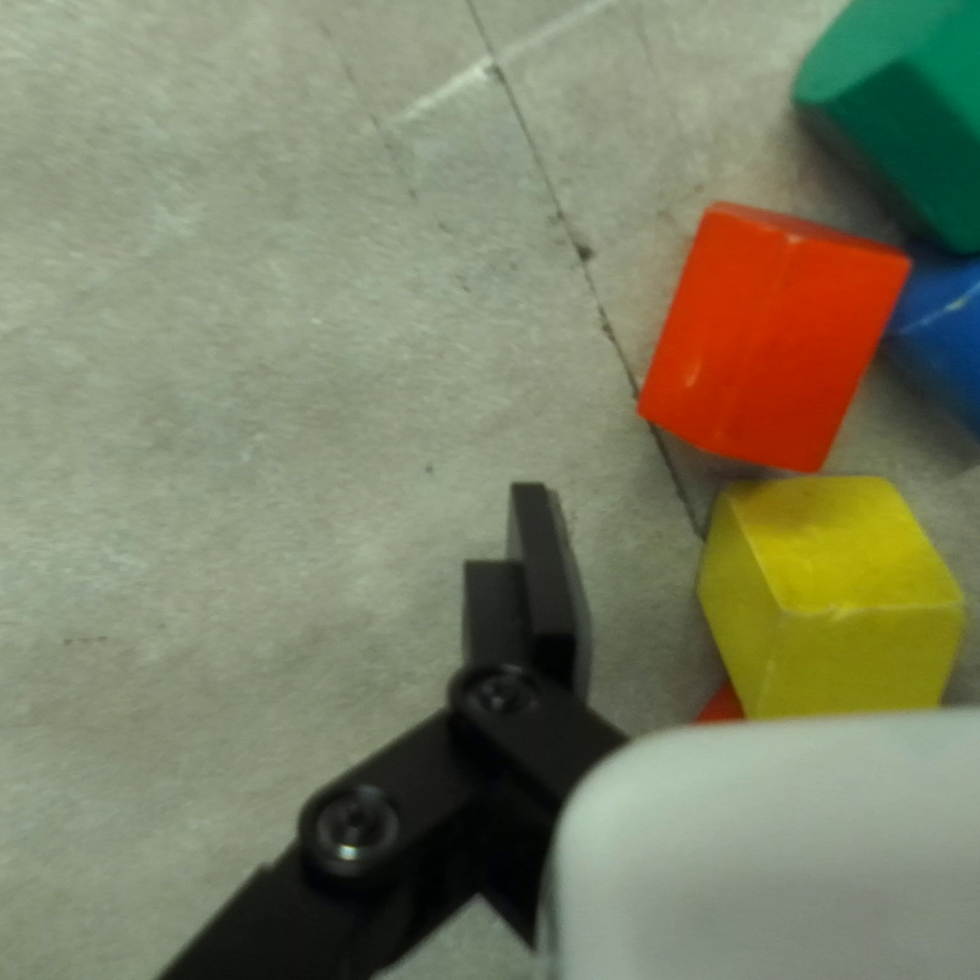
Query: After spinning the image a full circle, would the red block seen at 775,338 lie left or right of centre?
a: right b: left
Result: a
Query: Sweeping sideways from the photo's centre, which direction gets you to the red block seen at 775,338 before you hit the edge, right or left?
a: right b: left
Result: a
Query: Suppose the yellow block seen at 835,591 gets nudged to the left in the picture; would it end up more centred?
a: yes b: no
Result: a
